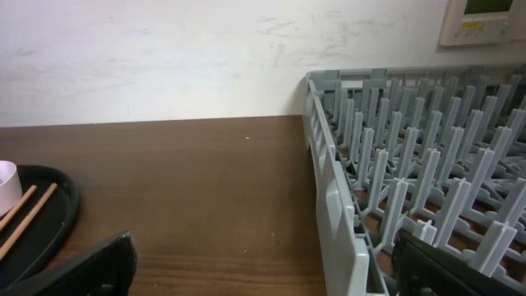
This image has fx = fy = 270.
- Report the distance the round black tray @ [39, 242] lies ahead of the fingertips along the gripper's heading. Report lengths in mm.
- That'd be 167mm.
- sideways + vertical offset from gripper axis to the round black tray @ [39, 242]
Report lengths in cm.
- It's 26.7cm left and 16.5cm down in the gripper's frame.
